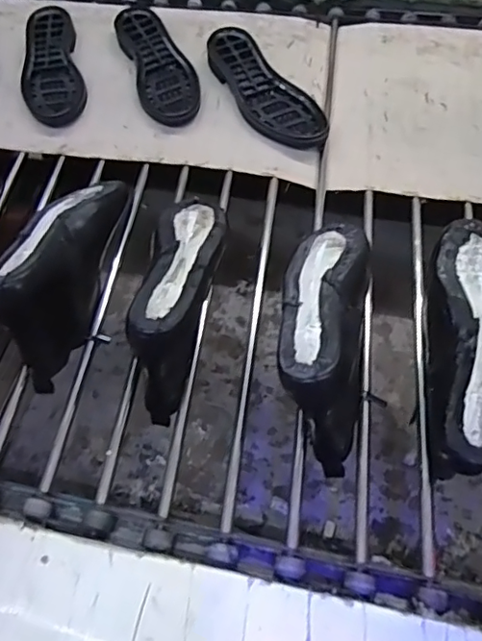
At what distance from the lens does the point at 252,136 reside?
73.3cm

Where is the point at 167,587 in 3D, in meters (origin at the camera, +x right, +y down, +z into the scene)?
(-0.060, 0.209, 0.462)

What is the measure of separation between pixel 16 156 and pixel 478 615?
731mm

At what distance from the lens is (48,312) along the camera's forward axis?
55.2cm

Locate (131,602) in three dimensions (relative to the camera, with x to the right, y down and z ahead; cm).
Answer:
(-8.8, 21.9, 45.7)

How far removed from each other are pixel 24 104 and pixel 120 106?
14.7cm

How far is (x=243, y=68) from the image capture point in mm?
764

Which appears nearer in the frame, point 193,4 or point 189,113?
point 189,113

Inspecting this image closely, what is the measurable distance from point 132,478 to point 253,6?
29.68 inches

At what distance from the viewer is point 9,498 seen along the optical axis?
54.3 cm

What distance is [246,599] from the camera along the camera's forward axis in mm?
455

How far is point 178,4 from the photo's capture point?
88.8 centimetres

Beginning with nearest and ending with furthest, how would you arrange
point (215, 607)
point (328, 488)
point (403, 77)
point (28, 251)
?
1. point (215, 607)
2. point (28, 251)
3. point (328, 488)
4. point (403, 77)

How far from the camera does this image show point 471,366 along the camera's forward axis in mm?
518

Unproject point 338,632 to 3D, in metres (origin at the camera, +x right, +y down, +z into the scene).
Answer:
(0.071, 0.232, 0.447)

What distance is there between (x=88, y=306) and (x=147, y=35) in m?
0.467

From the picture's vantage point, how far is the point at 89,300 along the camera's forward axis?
0.616 meters

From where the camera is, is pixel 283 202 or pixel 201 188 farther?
pixel 283 202

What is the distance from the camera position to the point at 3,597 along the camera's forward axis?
457 millimetres

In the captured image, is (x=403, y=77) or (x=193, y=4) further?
(x=193, y=4)

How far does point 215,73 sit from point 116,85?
0.147 m

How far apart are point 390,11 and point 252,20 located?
0.720ft

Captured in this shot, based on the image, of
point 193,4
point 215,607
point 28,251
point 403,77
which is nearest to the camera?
point 215,607
